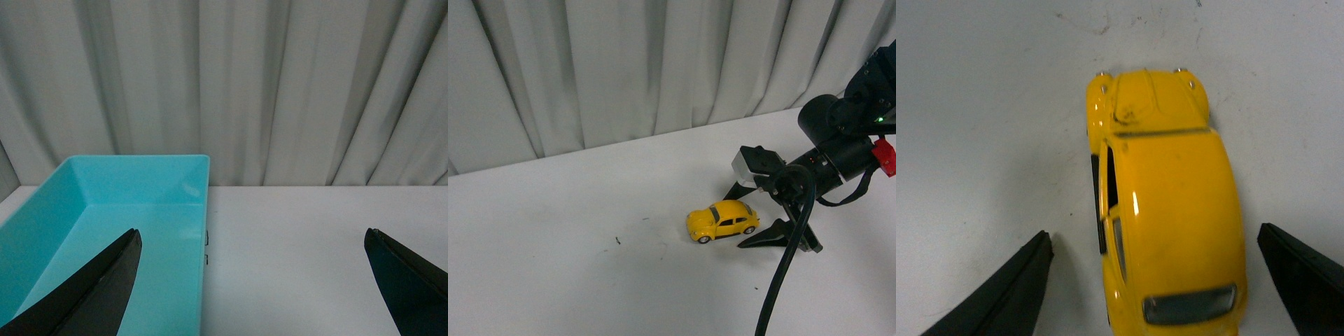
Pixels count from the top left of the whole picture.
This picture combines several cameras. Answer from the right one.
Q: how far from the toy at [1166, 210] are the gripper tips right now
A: around 30 millimeters
